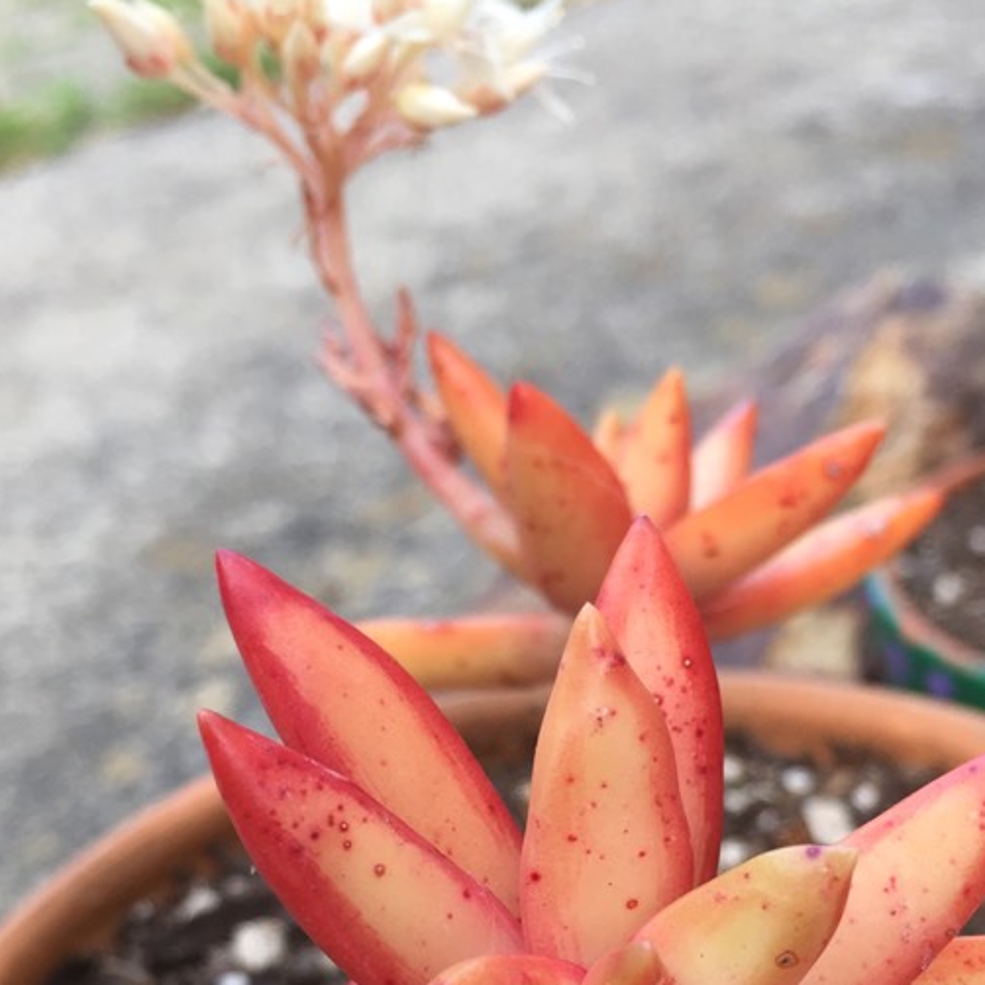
Comparing how far the succulent plant located at (x=658, y=481) and the orange succulent leaf located at (x=672, y=675) are from the camera, the farther is the succulent plant.
Comparing how far the red succulent leaf located at (x=601, y=807) and the point at (x=332, y=63) are from the camera, the farther is the point at (x=332, y=63).
Comparing how far the point at (x=491, y=67) and the point at (x=789, y=889) are from the camera, the farther is the point at (x=491, y=67).
The camera sees the point at (x=99, y=919) at a depth of 0.263 m.
The distance from the red succulent leaf located at (x=601, y=807) to the orange succulent leaf located at (x=672, y=675) is 0.015 m.
